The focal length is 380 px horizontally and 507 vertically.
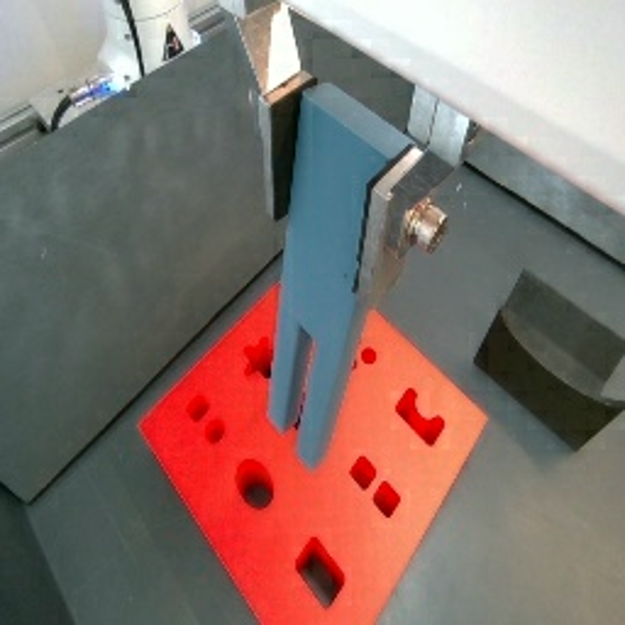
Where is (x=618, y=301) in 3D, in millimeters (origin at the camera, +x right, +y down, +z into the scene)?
(386, -13, 466)

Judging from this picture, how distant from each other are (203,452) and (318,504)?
0.104 metres

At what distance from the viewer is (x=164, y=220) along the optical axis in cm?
41.1

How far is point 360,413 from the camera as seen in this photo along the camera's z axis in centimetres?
34.9

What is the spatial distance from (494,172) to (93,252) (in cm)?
53.1

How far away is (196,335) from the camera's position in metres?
0.443

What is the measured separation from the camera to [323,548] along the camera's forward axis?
0.299 metres

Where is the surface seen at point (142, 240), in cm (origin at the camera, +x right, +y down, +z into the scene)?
(-17.0, -5.9, 39.8)

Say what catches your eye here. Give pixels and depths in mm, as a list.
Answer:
- long blue bar (325, 272): 151 mm

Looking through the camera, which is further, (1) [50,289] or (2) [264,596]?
(1) [50,289]

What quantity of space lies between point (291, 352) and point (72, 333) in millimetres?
274

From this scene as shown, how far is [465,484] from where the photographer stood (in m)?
0.366

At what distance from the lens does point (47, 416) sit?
0.349m

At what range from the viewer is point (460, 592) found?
32.5 cm

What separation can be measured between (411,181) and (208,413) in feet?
0.929

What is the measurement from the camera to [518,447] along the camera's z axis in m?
0.382

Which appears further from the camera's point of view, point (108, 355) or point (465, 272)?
point (465, 272)

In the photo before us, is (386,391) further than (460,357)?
No
